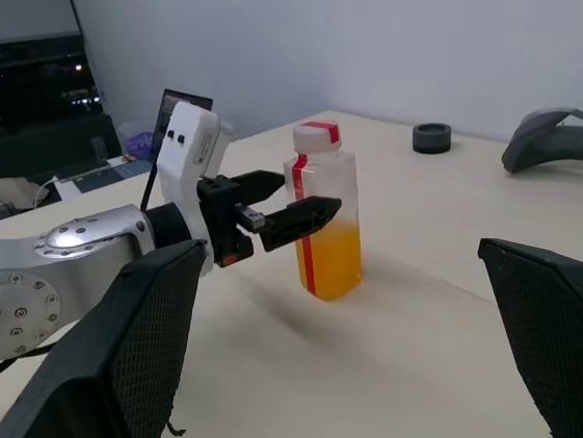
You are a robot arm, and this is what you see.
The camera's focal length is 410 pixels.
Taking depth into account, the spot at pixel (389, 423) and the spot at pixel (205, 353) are 15 cm apart.
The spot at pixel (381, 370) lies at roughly 30 cm from the camera.
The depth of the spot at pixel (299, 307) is 37 cm.
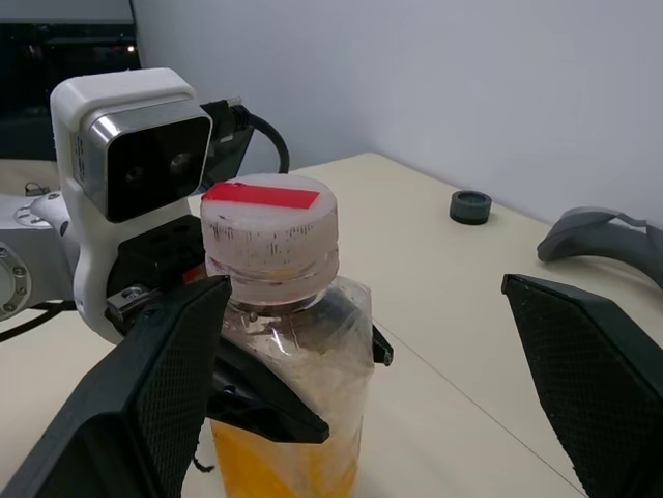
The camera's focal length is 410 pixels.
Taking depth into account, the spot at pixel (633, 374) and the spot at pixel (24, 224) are 23 cm apart.
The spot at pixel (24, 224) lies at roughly 19 cm from the camera.
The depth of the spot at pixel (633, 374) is 6 cm.
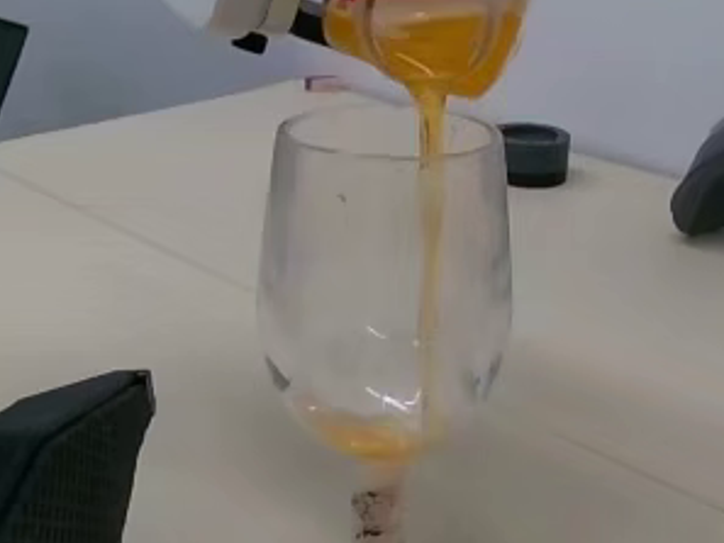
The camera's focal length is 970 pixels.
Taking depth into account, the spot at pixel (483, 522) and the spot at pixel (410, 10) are 19 cm apart.
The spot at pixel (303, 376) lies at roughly 24 cm from the camera.
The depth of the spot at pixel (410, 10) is 28 cm.
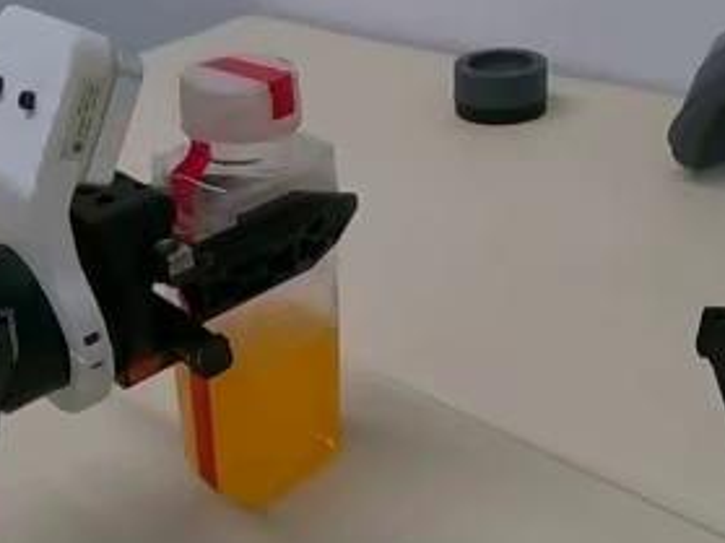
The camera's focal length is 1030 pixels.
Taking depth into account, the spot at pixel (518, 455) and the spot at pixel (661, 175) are 26 cm apart.
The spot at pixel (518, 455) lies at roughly 39 cm from the camera.
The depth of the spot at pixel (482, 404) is 42 cm.
